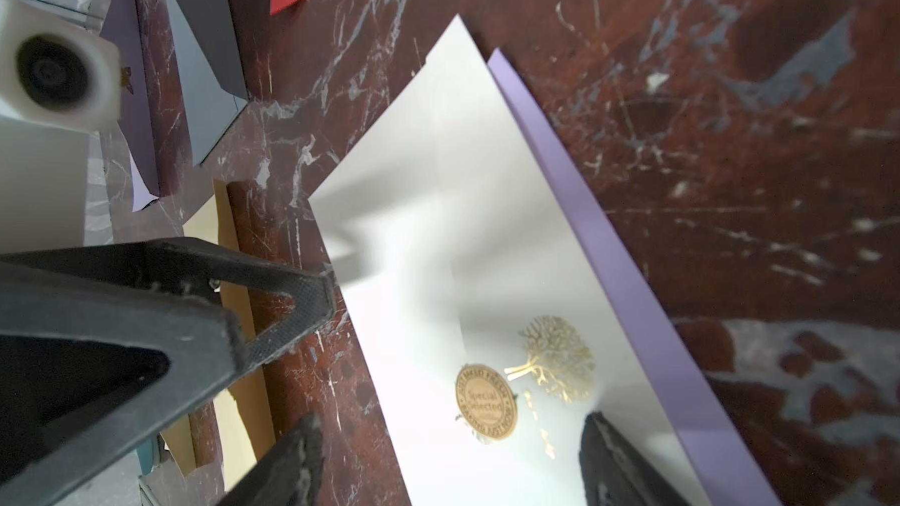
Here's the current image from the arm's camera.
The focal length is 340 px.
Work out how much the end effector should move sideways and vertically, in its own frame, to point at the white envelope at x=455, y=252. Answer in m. It's 0.001 meters to the right and 0.028 meters up.
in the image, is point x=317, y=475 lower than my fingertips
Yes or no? Yes.
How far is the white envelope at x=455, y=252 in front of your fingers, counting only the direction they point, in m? That'd be 0.044 meters.
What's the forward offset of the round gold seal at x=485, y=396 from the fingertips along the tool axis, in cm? 2.1 centimeters.
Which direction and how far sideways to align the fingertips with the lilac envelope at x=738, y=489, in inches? 2.6 inches to the right, approximately.
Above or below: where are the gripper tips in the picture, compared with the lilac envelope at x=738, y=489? In the picture, the gripper tips are above the lilac envelope at x=738, y=489.
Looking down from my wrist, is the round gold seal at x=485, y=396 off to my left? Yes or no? No.
